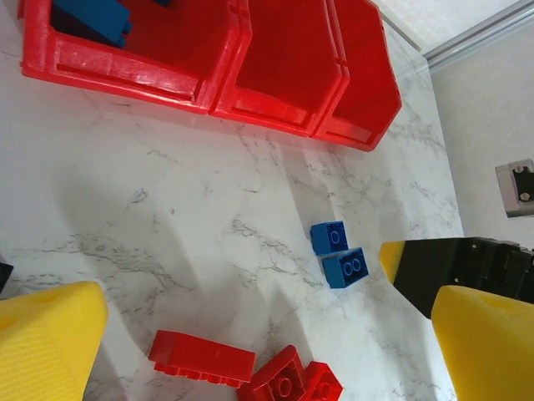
(1) Suppose the wrist-camera picture is spun 180 degrees. Of the red lego at (180, 354) or the blue lego at (345, 267), which ends up closer to the image's bottom?
Solution: The blue lego.
(2) If this image had been mistakenly mirrored left-to-right, on which side of the red lego at (180, 354) would the blue lego at (345, 267) appear, left or right?
Solution: Left.
(3) Does `assert z(the red lego at (180, 354)) >= z(the blue lego at (345, 267))` pass, with z the distance along the camera's optical axis?
Solution: No.
(4) If the camera were pointing due south, would the red lego at (180, 354) be west or east of the blue lego at (345, 267)?
Solution: East.
